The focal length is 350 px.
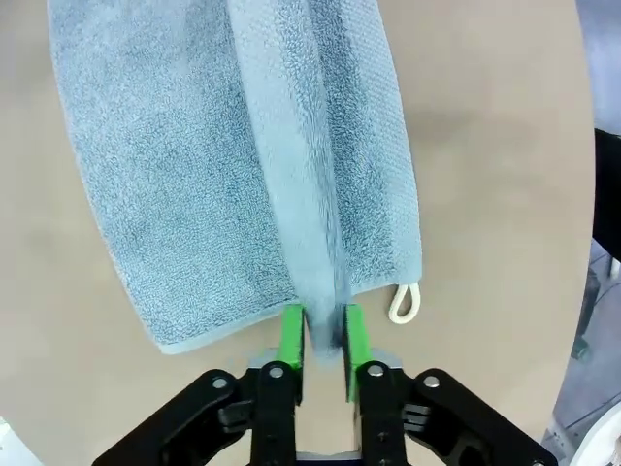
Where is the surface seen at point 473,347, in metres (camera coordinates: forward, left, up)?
(0.234, -0.119, -0.078)

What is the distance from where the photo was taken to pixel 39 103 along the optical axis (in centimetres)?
14.8

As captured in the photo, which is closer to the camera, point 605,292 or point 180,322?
point 180,322

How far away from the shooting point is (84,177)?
16.7cm

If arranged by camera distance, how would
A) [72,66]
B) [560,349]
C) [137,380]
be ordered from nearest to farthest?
[72,66] < [137,380] < [560,349]

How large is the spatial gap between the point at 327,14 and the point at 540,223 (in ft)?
0.614

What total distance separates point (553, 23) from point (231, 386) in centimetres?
26.4

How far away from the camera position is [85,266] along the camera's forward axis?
0.186 meters

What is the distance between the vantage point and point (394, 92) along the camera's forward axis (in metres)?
0.167

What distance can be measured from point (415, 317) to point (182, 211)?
156mm

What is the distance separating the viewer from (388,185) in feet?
0.600

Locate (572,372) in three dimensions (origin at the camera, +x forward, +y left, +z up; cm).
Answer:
(153.1, -150.7, -75.9)

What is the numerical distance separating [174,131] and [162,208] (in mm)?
42

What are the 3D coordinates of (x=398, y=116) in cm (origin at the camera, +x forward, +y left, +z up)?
(17.2, -4.5, 6.5)

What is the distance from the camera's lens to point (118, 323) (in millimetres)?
201

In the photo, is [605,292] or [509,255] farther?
[605,292]

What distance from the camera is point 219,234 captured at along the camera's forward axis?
0.186 meters

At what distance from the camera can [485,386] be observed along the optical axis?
0.830 feet

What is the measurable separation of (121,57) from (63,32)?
0.046 meters

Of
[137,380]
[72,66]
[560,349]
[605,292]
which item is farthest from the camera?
[605,292]

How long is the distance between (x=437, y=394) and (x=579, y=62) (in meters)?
0.234

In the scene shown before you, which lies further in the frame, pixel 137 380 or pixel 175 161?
pixel 137 380

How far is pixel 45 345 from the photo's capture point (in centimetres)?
20.4
